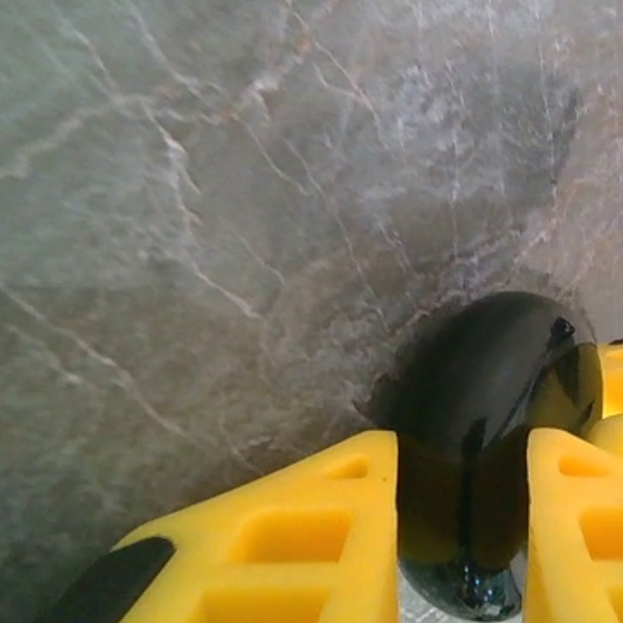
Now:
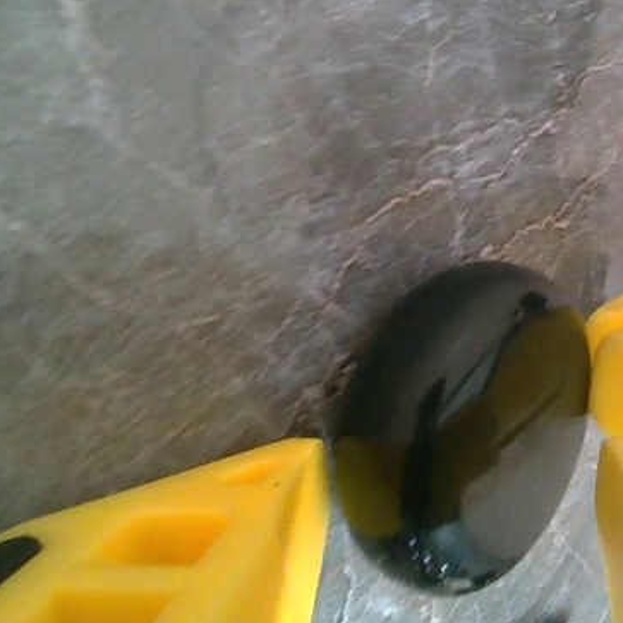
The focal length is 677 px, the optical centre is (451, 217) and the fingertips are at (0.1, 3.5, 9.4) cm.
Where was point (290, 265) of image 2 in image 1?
[333, 380]
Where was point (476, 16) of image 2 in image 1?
[493, 139]
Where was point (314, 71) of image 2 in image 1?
[364, 197]
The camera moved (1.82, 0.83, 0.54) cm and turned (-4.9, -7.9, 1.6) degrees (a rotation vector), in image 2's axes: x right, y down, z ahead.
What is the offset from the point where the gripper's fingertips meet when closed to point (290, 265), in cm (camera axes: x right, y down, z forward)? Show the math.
Same point in image 1: (333, 380)
Lens distortion: small
Corrected for the turn = (333, 380) rotated by (4.9, 7.9, -1.6) degrees = (432, 320)
Disparity in x = 432 − 290 = 142 px
Pixels from centre = 432 − 451 = -19 px
Depth = (focal length × move right − pixels from centre × move ahead) ÷ disparity = (677 × 1.82 − (-19) × 0.54) ÷ 142 = (1232.14 − (-10.26)) ÷ 142 = 1242.4 ÷ 142 = 8.7 cm
Right of the camera = (x − centre x) × depth ÷ focal length = (290 − 451) × 8.7 ÷ 677 = -2.1 cm
Down from the camera = (y − centre y) × depth ÷ focal length = (265 − 217) × 8.7 ÷ 677 = 0.6 cm
From the fingertips = (right, down, depth) − fingertips = (-2.1, 0.6, 8.7) − (0.1, 3.5, 9.4) = (-2.2, -2.9, -0.7) cm
Between the fingers? no
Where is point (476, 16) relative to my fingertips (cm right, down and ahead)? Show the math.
Same point in image 1: (493, 139)
Lens distortion: small
Corrected for the turn = (493, 139) rotated by (4.9, 7.9, -1.6) degrees = (586, 75)
Disparity in x = 586 − 476 = 110 px
Pixels from centre = 586 − 451 = 135 px
Depth = (focal length × move right − pixels from centre × move ahead) ÷ disparity = (677 × 1.82 − 135 × 0.54) ÷ 110 = (1232.14 − 72.9) ÷ 110 = 1159.24 ÷ 110 = 10.5 cm
Right of the camera = (x − centre x) × depth ÷ focal length = (476 − 451) × 10.5 ÷ 677 = 0.4 cm
Down from the camera = (y − centre y) × depth ÷ focal length = (16 − 217) × 10.5 ÷ 677 = -3.1 cm
From the fingertips = (right, down, depth) − fingertips = (0.4, -3.1, 10.5) − (0.1, 3.5, 9.4) = (0.3, -6.6, 1.1) cm
Between the fingers? no
